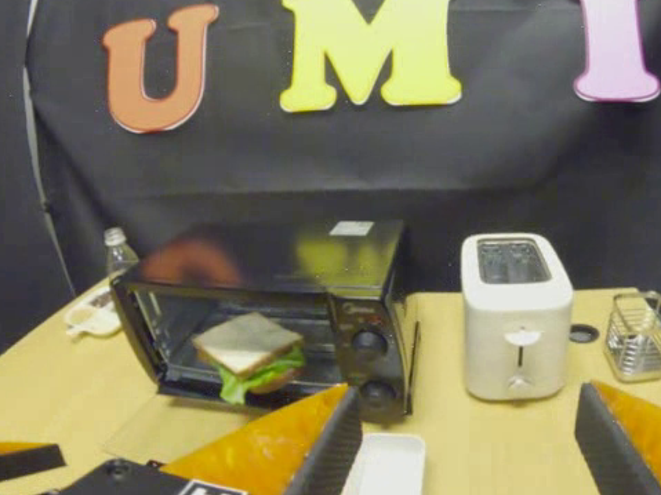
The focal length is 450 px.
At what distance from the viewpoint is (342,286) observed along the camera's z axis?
0.440m

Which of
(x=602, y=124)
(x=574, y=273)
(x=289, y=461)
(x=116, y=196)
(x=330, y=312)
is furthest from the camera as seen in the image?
(x=116, y=196)

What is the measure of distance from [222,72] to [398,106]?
0.383m

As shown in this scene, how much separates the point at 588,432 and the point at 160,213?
3.238ft

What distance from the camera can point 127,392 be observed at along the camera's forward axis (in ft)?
1.905

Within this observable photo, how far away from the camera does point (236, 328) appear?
57.8 cm

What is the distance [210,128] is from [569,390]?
0.842m

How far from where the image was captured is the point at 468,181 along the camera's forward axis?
2.454 feet

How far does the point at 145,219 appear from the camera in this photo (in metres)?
0.981

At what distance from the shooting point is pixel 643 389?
0.437 metres

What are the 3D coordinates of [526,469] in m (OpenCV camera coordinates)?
(0.187, 0.274, 0.377)

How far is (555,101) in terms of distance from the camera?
653 millimetres

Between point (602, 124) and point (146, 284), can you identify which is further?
point (602, 124)

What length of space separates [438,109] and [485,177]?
165mm

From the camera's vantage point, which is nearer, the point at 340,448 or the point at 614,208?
the point at 340,448

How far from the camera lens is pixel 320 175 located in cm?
84.0

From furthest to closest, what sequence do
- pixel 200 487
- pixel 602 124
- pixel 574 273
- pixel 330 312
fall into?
pixel 574 273 > pixel 602 124 > pixel 330 312 > pixel 200 487

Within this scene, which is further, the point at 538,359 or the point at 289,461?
the point at 538,359

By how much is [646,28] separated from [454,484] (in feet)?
2.838

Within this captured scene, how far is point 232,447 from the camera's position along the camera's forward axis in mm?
108

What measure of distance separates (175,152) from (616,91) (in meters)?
0.896

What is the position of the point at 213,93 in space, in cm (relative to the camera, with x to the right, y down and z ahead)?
(-26.4, -35.3, 85.2)

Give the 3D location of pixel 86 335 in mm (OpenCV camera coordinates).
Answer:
(-492, 195, 746)
